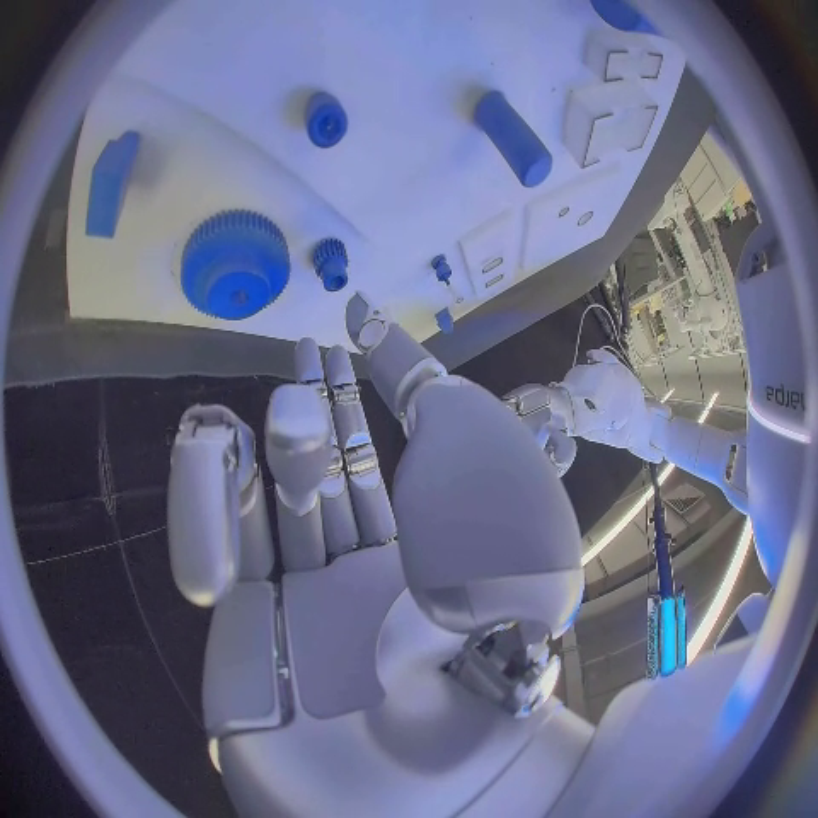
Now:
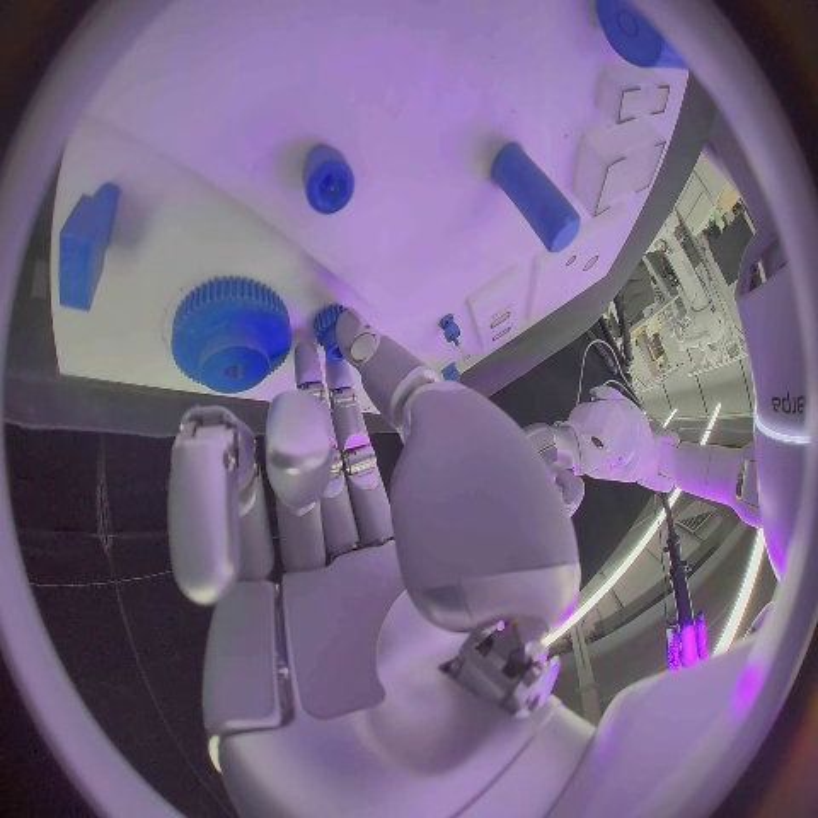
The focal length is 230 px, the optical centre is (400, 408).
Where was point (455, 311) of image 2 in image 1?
[447, 251]
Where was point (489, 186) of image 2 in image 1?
[473, 130]
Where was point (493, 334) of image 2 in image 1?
[485, 280]
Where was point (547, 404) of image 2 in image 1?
[543, 363]
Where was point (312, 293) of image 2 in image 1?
[311, 227]
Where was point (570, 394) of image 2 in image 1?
[566, 356]
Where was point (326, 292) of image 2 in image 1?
[324, 225]
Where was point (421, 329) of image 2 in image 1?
[414, 269]
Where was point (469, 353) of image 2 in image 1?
[461, 297]
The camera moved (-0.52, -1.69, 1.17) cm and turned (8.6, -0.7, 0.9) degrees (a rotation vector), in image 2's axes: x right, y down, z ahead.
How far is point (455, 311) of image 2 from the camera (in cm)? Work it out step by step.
In image 1: (447, 251)
Lens distortion: too large to triangulate
Depth ~ 19.0 cm
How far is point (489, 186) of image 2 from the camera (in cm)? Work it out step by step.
In image 1: (473, 130)
Lens distortion: too large to triangulate
Depth ~ 8.8 cm
